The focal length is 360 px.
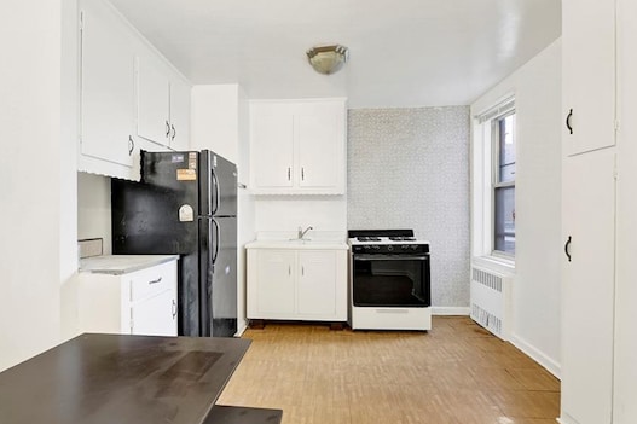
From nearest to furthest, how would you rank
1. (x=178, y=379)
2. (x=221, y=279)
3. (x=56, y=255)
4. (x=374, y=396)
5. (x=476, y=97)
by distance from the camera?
(x=178, y=379) < (x=56, y=255) < (x=374, y=396) < (x=221, y=279) < (x=476, y=97)

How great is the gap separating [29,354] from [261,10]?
224 cm

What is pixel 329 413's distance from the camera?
209cm

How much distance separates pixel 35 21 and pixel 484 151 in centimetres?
406

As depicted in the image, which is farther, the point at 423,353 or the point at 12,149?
the point at 423,353

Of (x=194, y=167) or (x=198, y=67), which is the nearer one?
(x=194, y=167)

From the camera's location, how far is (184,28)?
94.2 inches

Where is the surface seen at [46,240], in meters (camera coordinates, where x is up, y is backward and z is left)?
(-0.14, -1.62, 1.28)

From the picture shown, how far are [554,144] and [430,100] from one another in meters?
1.59

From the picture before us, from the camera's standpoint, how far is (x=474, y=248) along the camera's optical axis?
4.13 m

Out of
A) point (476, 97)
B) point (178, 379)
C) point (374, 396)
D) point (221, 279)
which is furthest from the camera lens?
point (476, 97)

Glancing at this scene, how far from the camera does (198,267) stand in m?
2.50

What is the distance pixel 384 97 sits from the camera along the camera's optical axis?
387 cm

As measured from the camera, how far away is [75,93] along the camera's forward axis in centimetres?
174

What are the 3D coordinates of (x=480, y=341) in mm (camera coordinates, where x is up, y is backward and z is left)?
(-1206, -3381, -1499)

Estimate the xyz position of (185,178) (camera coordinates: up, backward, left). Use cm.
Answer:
(24, -249, 95)

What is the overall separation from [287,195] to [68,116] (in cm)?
262

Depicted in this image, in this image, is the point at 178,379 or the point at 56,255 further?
the point at 56,255

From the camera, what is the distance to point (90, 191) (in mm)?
2341

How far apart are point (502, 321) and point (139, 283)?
3123 millimetres

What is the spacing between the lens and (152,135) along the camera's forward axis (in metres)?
2.66

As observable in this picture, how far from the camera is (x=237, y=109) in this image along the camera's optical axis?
3.47m

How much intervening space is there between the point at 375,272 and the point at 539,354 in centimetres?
148
